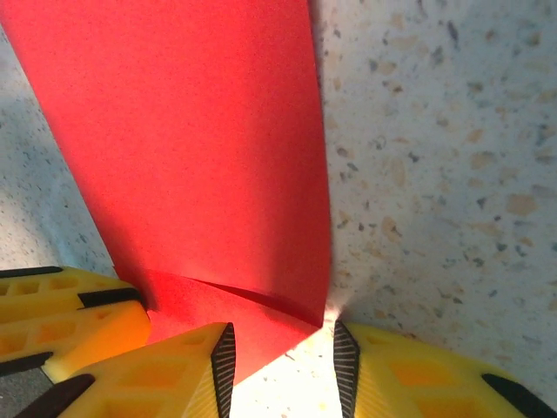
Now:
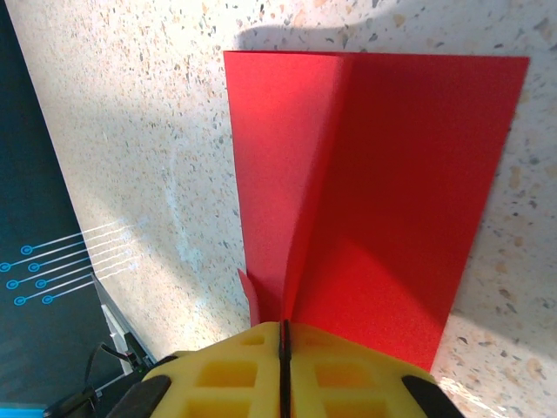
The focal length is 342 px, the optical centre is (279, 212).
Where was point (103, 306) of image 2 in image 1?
out of view
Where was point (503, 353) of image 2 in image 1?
[360, 227]
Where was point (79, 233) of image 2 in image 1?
out of view
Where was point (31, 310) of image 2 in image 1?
out of view
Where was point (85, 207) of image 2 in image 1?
out of view
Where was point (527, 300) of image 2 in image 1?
[363, 149]
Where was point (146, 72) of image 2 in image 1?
out of view
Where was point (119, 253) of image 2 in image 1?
out of view
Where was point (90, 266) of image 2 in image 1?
out of view
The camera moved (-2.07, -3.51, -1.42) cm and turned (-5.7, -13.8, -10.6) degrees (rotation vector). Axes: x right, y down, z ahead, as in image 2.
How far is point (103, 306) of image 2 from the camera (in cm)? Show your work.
Same point in image 1: out of view, so can't triangulate
Estimated depth ≈ 69.7 cm
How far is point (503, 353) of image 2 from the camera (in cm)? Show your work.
Same point in image 1: (360, 227)
Lens distortion: small
Corrected for the turn = (360, 227) rotated by (5.7, 13.8, 10.6) degrees = (452, 217)
Parallax in y = 217 - 353 = -136 px
Pixels from centre = 217 - 212 = 5 px
Depth = (focal length · move down - pixels from centre · move ahead) / parallax = (342 · (-3.51) - 5 · (-1.42)) / (-136) = (-1200.42 - (-7.1)) / (-136) = -1193.32 / (-136) = 8.8 cm
